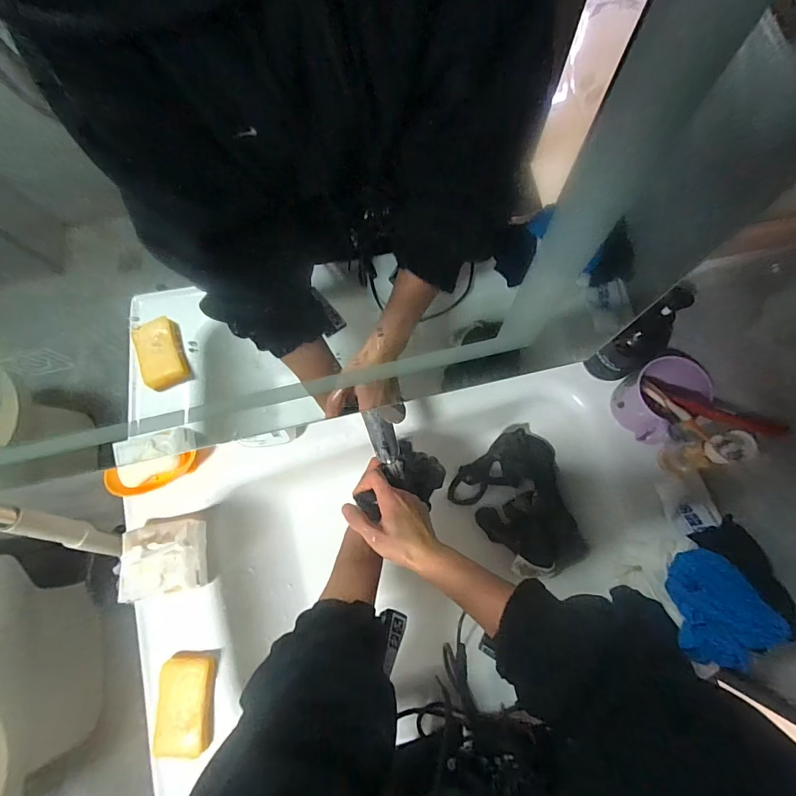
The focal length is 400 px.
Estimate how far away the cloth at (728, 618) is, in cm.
46.2
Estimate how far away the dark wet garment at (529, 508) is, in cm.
67.6
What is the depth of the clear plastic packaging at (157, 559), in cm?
54.5
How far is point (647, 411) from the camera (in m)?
0.505
